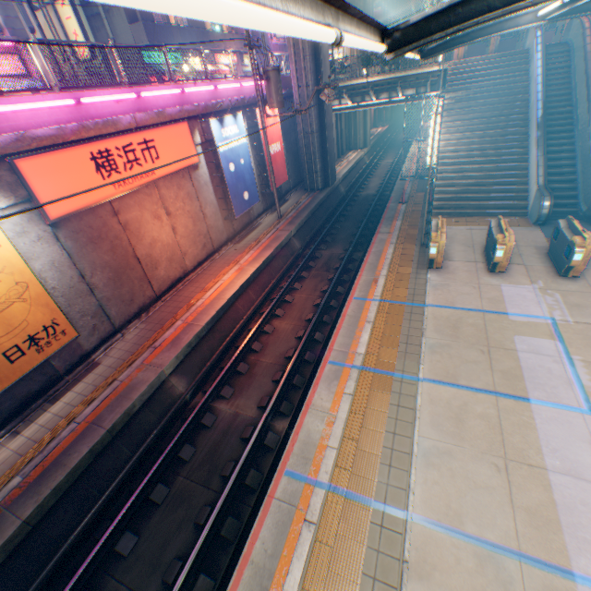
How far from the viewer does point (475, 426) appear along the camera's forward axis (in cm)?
610

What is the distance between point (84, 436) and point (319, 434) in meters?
5.81

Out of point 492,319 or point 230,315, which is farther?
point 230,315

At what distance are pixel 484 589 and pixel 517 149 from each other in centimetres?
1755

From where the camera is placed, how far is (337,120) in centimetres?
2766

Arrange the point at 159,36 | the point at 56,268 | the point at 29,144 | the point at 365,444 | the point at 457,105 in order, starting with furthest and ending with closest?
the point at 159,36
the point at 457,105
the point at 56,268
the point at 29,144
the point at 365,444

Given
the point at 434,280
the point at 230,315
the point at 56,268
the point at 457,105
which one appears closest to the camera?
the point at 56,268

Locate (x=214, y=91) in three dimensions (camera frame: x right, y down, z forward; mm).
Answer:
(-3815, -9615, 13953)

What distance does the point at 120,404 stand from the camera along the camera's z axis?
26.1ft

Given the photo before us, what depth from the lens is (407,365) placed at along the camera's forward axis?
301 inches

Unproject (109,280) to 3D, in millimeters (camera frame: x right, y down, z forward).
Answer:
(-6203, -508, 9852)

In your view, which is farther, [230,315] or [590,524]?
[230,315]

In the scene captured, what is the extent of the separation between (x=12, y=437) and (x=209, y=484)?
17.2ft

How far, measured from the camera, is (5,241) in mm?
6789

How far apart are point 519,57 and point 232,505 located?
24.5 m

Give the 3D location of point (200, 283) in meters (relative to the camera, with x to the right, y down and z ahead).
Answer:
(-4.07, -0.50, 12.70)

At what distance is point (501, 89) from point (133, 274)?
20.6 m

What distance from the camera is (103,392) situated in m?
8.34

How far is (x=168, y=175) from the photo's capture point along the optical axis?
11445 millimetres

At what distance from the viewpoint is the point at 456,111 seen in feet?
53.5

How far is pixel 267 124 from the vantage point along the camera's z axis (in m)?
16.7

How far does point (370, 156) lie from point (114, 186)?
29981mm
